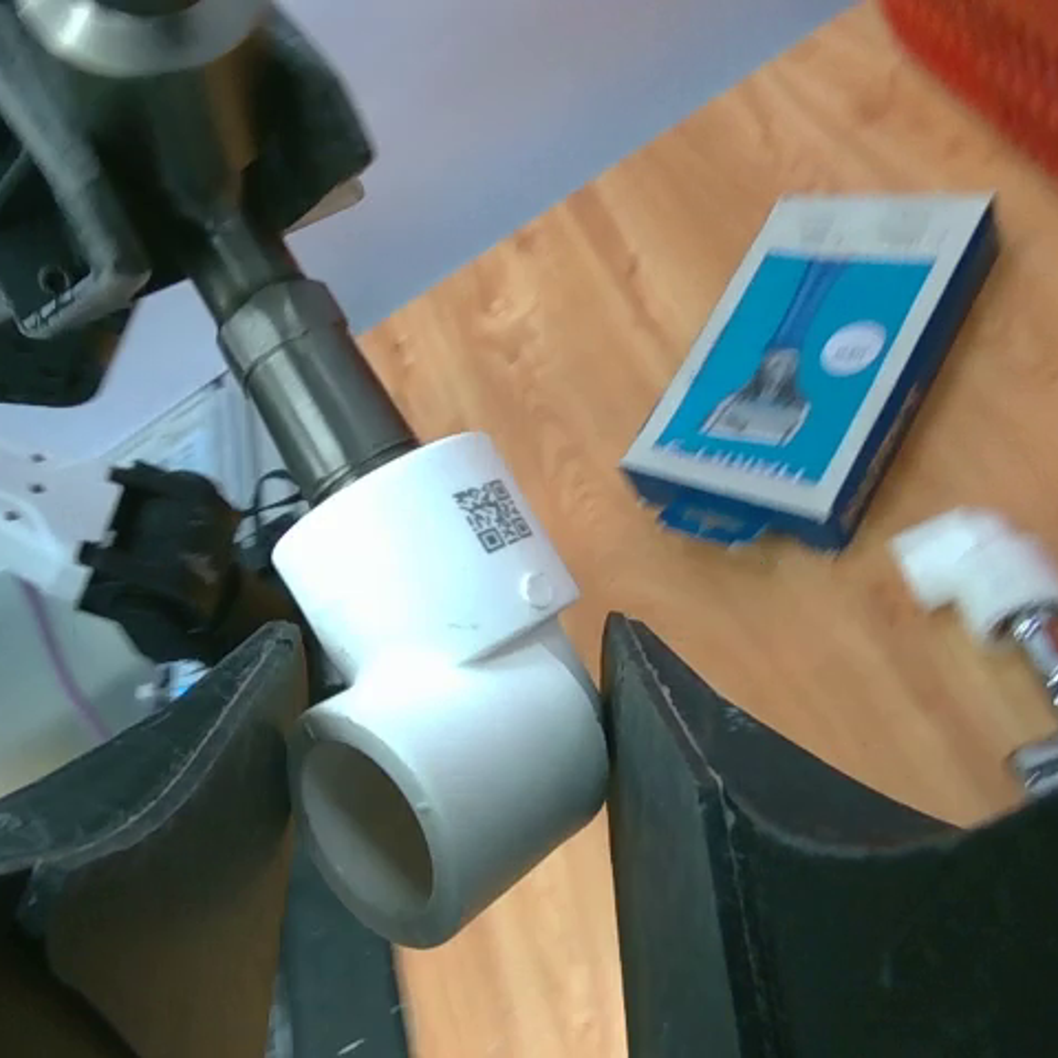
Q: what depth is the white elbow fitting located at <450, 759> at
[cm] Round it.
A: Close to 12 cm.
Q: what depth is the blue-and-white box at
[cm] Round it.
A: Close to 44 cm.
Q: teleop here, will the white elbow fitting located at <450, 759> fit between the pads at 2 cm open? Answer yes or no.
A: No
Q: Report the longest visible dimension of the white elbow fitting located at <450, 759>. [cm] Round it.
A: It measures roughly 6 cm.
